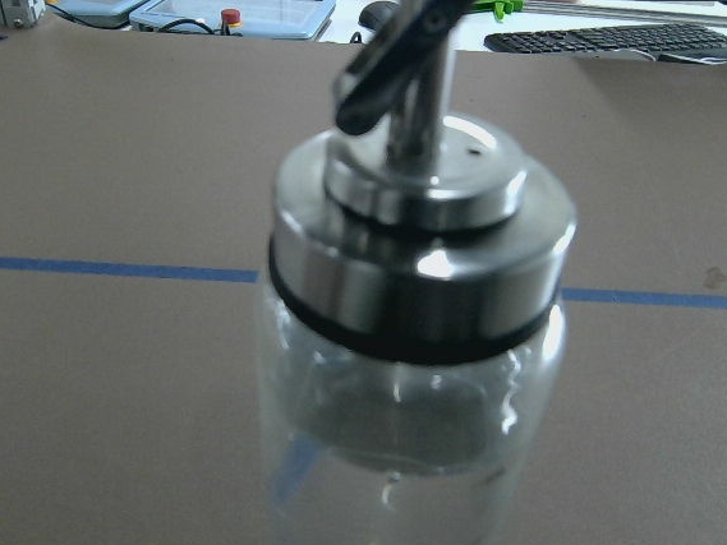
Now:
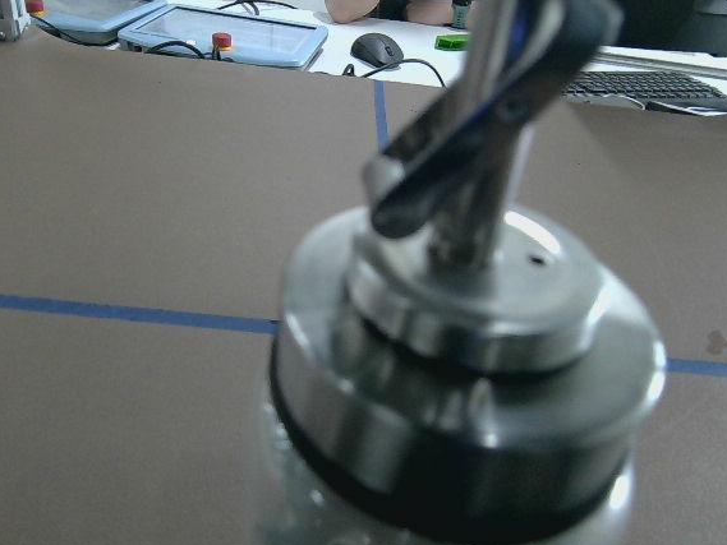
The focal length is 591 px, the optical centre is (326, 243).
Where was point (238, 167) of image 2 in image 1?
[250, 136]
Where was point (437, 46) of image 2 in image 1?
hidden
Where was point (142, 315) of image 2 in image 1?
[167, 273]
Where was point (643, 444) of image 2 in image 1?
[638, 370]
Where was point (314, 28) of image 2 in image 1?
[322, 0]
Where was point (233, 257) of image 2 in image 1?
[249, 218]
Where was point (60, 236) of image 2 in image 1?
[88, 206]
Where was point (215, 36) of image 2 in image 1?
[223, 13]
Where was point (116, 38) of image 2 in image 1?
[128, 21]
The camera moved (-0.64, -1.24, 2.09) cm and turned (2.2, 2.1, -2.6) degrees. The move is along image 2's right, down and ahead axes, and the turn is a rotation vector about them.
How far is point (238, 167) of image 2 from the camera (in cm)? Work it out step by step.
Same point in image 1: (250, 136)
Lens distortion: small
Corrected for the turn = (250, 136) rotated by (-2.2, -2.1, 2.6) degrees = (233, 155)
Disparity in y = 155 - 167 = -12 px
Pixels from centre = 155 - 243 = -88 px
Depth = (focal length · move down - pixels from centre · move ahead) / disparity = (591 · (-1.24) - (-88) · 2.09) / (-12) = (-732.84 - (-183.92)) / (-12) = -548.92 / (-12) = 45.7 cm
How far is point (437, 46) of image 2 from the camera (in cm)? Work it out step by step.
Same point in image 1: hidden, so can't triangulate
Estimated depth ≈ 112.5 cm
